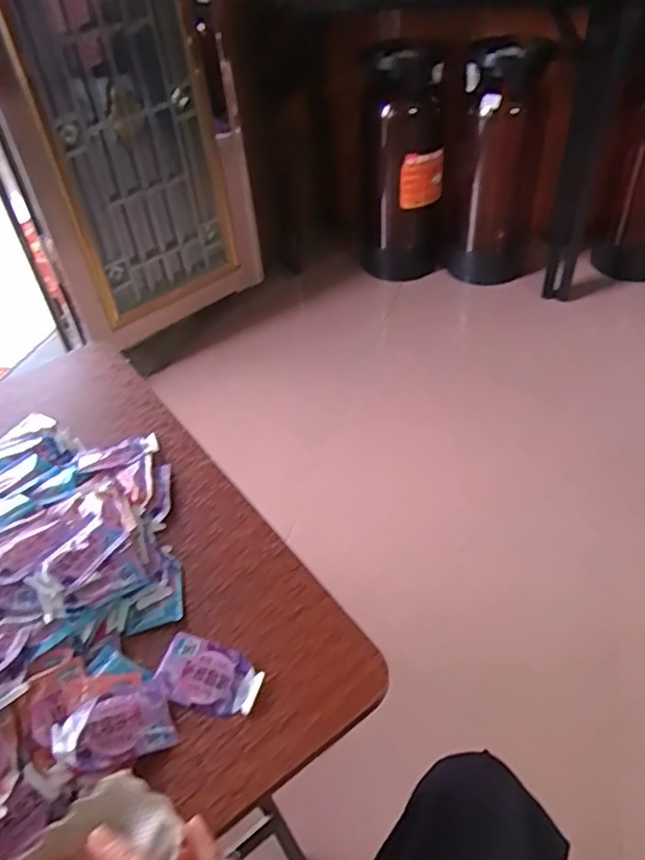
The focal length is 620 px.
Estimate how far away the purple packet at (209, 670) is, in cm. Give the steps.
Opposite edges: (161, 660), (257, 696)
Actual span ≈ 7.6 cm
Apparent span = sqrt((257 - 161)^2 + (696 - 660)^2) = 103 px
Depth = focal length * actual span / apparent span = 620 * 7.6 / 103 = 45.7 cm
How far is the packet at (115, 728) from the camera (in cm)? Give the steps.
Opposite edges: (52, 754), (167, 703)
Actual span ≈ 8.7 cm
Apparent span = sqrt((167 - 52)^2 + (754 - 703)^2) = 126 px
Depth = focal length * actual span / apparent span = 620 * 8.7 / 126 = 42.8 cm
